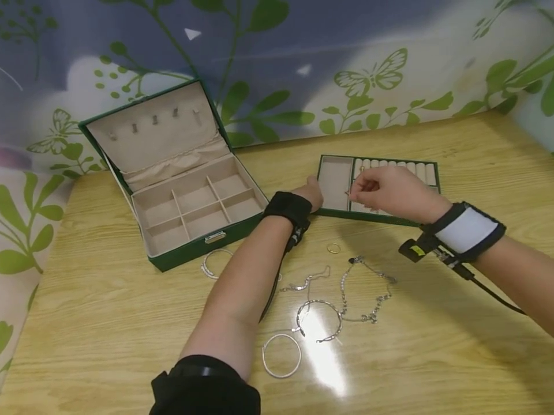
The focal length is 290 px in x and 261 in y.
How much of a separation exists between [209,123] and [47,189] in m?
0.367

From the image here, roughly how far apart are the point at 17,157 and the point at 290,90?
0.541m

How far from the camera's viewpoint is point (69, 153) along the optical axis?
0.582 m

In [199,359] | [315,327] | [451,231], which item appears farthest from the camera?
[315,327]

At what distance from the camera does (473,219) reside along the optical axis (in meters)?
0.327

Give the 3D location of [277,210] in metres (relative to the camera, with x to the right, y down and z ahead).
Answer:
(-0.001, 0.006, 0.428)

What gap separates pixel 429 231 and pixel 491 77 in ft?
1.527

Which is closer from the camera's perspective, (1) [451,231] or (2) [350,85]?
(1) [451,231]

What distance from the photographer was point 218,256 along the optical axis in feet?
1.647

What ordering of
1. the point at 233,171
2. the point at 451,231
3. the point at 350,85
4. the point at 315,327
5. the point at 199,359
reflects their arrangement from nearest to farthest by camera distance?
the point at 199,359 → the point at 451,231 → the point at 315,327 → the point at 350,85 → the point at 233,171

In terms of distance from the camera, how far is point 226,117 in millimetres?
585

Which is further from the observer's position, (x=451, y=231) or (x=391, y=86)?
(x=391, y=86)

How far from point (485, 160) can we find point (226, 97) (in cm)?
52.2

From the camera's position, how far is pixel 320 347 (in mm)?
411

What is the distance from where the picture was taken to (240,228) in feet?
1.630

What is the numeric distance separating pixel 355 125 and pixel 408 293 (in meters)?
0.388

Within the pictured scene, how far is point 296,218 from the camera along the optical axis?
0.427 metres

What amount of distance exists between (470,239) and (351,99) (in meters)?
0.376

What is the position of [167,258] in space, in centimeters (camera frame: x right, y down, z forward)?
(-19.2, 9.9, 49.0)

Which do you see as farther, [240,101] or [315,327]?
[240,101]

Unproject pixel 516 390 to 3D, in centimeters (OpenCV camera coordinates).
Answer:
(28.7, 24.7, 38.6)

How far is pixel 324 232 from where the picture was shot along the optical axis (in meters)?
0.528

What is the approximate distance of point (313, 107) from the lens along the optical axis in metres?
0.597
